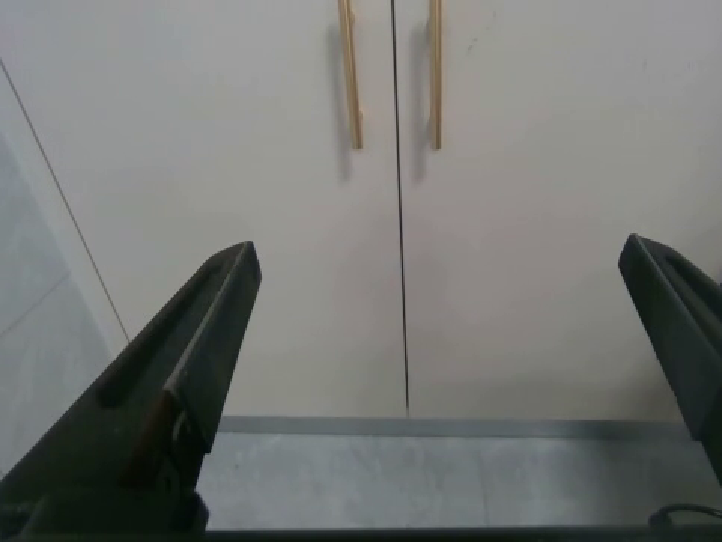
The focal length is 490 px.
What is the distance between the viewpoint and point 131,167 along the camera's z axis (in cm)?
58.7

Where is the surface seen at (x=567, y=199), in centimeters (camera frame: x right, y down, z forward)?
(23.8, -8.2, 54.2)

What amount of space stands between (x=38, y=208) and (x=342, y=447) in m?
0.602

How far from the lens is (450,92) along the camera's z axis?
1.603 ft

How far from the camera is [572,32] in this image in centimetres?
44.2

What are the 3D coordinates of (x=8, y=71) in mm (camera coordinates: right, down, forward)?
(-361, -205, 538)

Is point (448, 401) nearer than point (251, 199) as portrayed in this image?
No

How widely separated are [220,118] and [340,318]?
0.300 meters

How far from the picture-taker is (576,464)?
818 millimetres

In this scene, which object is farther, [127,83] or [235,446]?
[235,446]

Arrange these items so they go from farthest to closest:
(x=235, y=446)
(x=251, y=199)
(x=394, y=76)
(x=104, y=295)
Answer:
(x=235, y=446) > (x=104, y=295) > (x=251, y=199) > (x=394, y=76)

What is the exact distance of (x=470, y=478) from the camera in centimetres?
82.8

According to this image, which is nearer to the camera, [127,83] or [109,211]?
[127,83]

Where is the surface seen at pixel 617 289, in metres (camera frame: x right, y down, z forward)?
(0.334, 0.024, 0.604)

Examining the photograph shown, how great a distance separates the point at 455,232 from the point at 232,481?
0.612 m

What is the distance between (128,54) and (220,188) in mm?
159

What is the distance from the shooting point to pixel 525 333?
2.187 ft

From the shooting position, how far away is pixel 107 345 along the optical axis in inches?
30.18

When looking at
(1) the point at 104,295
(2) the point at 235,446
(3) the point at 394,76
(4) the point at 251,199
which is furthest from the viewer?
(2) the point at 235,446

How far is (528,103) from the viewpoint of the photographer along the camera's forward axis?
48.5 centimetres

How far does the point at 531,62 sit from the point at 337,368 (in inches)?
19.46

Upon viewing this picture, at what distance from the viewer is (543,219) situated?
55.9cm

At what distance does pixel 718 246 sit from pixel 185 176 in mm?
641
